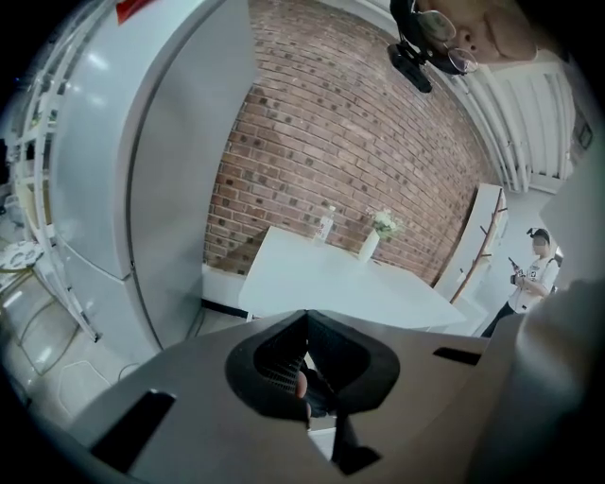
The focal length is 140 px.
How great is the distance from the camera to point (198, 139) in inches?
13.64

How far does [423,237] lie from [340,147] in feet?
3.287

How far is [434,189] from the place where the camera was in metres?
0.871

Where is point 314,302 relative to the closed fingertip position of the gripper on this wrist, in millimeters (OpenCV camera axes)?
(16, 105, 236)

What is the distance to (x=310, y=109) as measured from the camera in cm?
59.8

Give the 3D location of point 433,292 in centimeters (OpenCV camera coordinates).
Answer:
(91.5, 37.0, 78.1)

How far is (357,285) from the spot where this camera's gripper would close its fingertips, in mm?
471

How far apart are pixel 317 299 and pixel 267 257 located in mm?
207

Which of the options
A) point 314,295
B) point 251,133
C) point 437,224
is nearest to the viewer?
point 314,295

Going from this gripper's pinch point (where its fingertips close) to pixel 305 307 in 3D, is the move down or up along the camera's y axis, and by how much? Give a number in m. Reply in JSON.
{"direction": "down", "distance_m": 0.104}

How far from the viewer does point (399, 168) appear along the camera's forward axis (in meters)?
0.780

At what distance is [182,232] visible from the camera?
1.490ft

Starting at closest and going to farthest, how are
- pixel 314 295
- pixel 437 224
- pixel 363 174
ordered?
pixel 314 295, pixel 363 174, pixel 437 224

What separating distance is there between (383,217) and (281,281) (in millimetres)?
641

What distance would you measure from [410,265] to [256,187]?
53.13 inches

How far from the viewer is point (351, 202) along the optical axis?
2.680ft

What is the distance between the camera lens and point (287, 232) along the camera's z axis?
802 mm

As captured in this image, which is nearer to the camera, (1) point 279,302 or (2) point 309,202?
(1) point 279,302

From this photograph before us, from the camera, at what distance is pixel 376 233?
74.0 cm

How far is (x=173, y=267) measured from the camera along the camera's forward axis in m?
0.433

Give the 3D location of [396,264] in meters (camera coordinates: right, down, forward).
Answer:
(0.755, 0.193, 1.053)

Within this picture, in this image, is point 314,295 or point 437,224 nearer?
point 314,295

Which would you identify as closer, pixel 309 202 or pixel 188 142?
pixel 188 142

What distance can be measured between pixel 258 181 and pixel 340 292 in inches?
25.72

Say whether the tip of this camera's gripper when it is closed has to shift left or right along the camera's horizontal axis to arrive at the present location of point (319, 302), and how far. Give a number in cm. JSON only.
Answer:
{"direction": "right", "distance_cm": 3.1}

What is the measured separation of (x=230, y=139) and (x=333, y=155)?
21.81 inches

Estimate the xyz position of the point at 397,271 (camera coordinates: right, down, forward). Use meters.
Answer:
(0.676, 0.227, 0.926)
